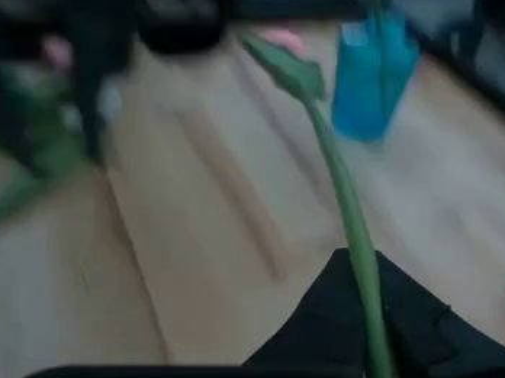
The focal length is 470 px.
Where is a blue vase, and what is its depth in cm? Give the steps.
Location: (362, 112)
Edges: (337, 72), (408, 79)
Apparent span = √((408 - 337)² + (79 - 72)²) = 71 px
True span ≈ 5.9 cm
Distance from the camera = focal length · true span / apparent span = 470 · 5.9 / 71 = 39.1 cm
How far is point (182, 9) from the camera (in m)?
0.215
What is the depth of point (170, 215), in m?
0.317
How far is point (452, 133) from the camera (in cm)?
45.6
